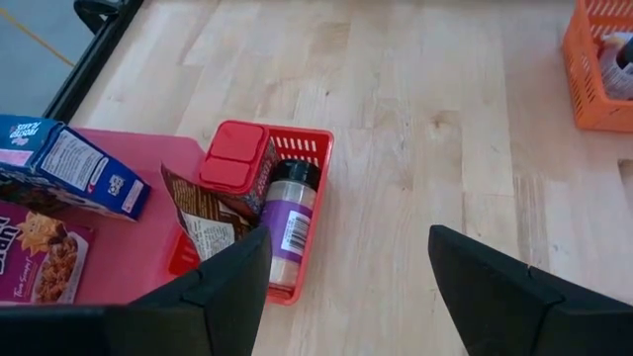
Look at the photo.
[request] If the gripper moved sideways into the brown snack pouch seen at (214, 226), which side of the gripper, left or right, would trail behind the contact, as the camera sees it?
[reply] right
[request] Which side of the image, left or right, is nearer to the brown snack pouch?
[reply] left
